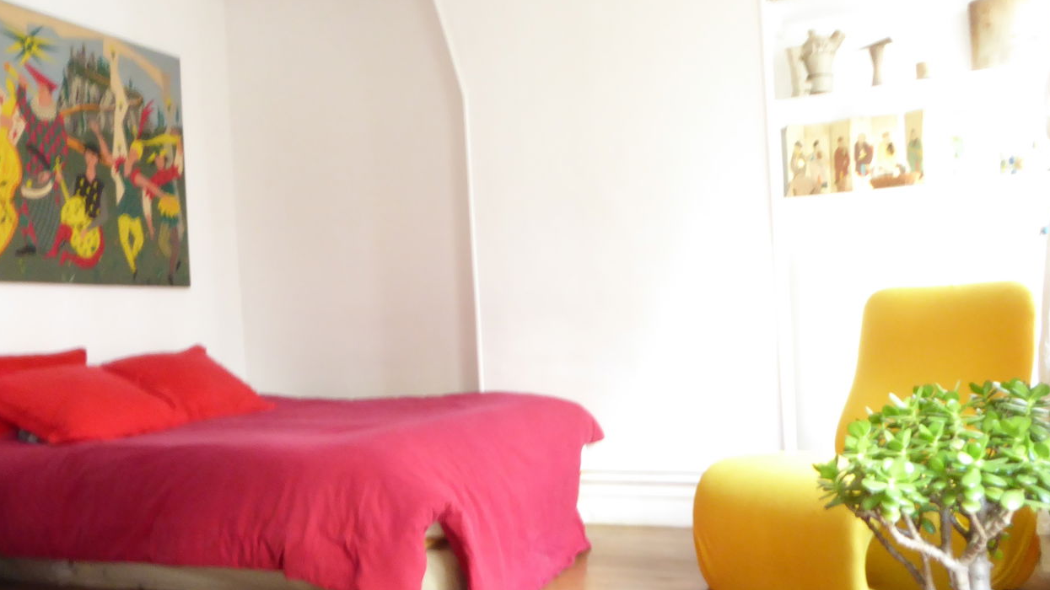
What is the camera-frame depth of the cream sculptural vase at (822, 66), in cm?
342.7
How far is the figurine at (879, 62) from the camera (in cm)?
344.0
